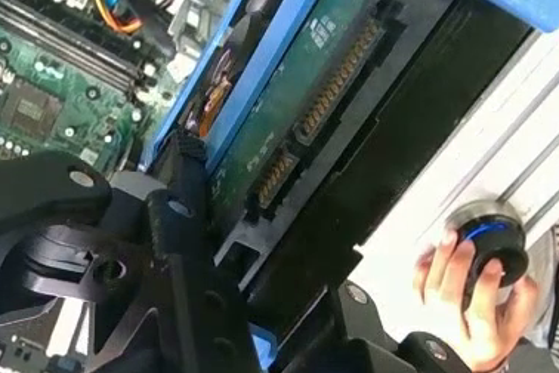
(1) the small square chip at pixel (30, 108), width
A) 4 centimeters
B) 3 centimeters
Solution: A)
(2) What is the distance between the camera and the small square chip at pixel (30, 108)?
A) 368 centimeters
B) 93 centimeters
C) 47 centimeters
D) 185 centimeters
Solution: C)
